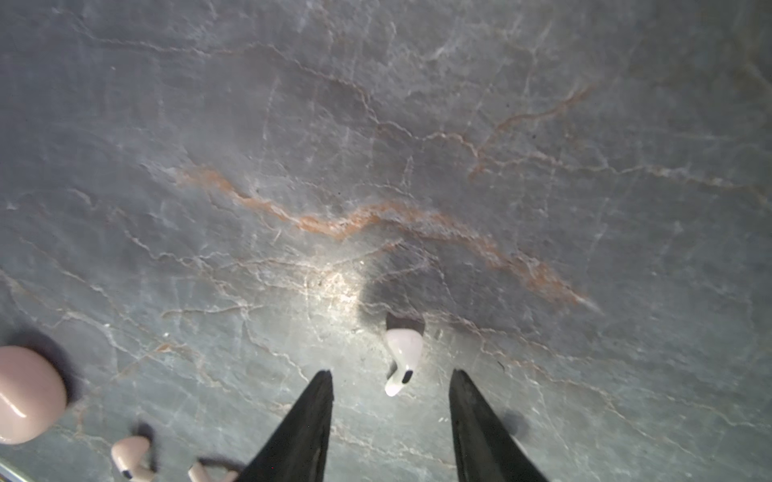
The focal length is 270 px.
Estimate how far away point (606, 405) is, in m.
0.111
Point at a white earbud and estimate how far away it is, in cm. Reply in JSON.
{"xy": [403, 338], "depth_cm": 11.4}
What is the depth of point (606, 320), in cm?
10.3
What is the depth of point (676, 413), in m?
0.107
